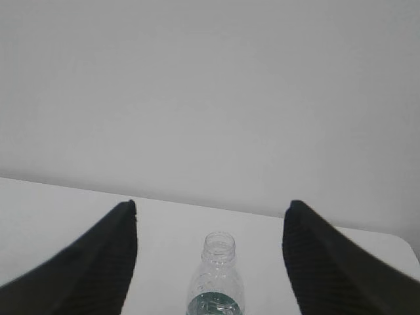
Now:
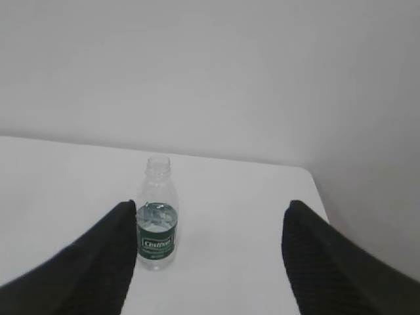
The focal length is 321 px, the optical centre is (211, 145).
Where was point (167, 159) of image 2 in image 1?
[231, 239]
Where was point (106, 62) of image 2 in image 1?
[158, 110]
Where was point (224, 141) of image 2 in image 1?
[291, 197]
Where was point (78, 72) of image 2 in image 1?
[128, 121]
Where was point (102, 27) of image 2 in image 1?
[154, 72]
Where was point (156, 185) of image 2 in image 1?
[215, 275]
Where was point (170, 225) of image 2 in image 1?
out of view
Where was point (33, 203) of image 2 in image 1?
hidden
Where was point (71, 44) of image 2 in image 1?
[121, 91]
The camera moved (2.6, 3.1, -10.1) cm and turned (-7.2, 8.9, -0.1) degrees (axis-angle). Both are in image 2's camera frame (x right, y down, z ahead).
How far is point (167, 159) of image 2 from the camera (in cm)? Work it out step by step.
Match in image 1: (231, 239)
Lens distortion: small
With the camera's turn undone = (231, 239) rotated by (7.2, -8.9, 0.1) degrees = (181, 197)
Disparity in y = 197 - 159 = 38 px
Pixels from centre = 197 - 145 = 52 px
Depth = (focal length * move down - pixels from centre * move ahead) / disparity = (321 * 3.1 - 52 * (-10.1)) / 38 = (995.1 - (-525.2)) / 38 = 1520.3 / 38 = 40.0 cm
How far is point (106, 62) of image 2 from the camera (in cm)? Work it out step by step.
Match in image 1: (158, 110)
Lens distortion: small
With the camera's turn undone = (158, 110) rotated by (7.2, -8.9, 0.1) degrees = (103, 66)
Disparity in y = 66 - 62 = 4 px, too small to triangulate
Estimated depth ~ 64.8 cm
